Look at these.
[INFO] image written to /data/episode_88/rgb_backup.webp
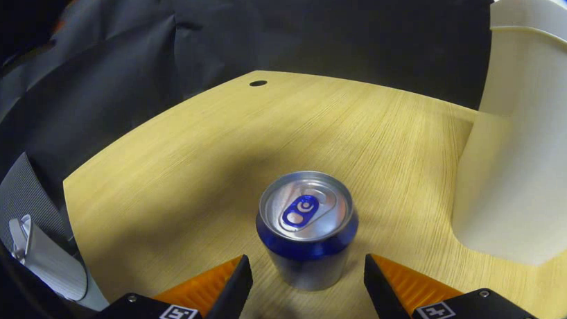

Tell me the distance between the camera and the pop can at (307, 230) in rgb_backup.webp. approx. 10.3 cm
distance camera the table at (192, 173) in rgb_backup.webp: approx. 30.5 cm
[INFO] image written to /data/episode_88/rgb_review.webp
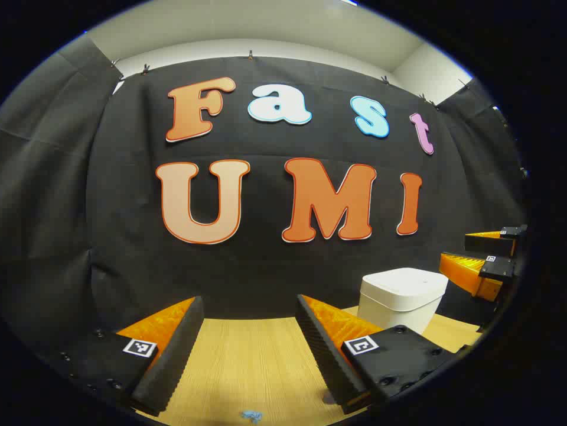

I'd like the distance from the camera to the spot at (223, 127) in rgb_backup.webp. approx. 40.5 cm
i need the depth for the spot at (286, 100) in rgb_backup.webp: approx. 47.2 cm
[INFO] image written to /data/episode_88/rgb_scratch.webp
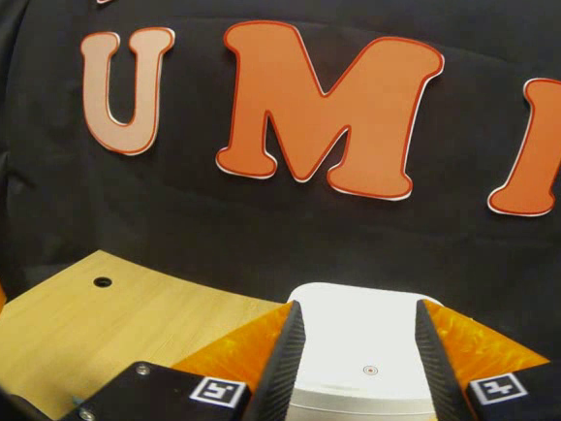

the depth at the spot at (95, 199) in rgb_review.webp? approx. 39.4 cm
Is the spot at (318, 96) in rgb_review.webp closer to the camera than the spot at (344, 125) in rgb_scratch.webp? no
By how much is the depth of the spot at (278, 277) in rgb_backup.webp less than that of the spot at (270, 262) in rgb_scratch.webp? 47.3 cm
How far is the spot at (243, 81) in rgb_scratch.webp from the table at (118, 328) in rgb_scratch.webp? approx. 60.3 cm
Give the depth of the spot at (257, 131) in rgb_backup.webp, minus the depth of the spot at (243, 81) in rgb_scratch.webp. -9.7 cm
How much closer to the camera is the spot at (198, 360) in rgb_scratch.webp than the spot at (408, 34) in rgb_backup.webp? 26.2 cm
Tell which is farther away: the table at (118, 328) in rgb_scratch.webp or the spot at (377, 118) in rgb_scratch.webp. the table at (118, 328) in rgb_scratch.webp
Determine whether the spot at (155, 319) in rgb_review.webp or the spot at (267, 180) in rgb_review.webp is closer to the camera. the spot at (155, 319) in rgb_review.webp
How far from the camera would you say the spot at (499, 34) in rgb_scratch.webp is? approx. 33.6 cm
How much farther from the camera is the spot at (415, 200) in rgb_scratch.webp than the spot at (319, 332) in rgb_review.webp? 42.0 cm
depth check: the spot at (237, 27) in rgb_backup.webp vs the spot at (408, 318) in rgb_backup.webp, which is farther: the spot at (237, 27) in rgb_backup.webp
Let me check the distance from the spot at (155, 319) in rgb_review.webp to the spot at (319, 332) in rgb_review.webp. approx. 10.6 cm
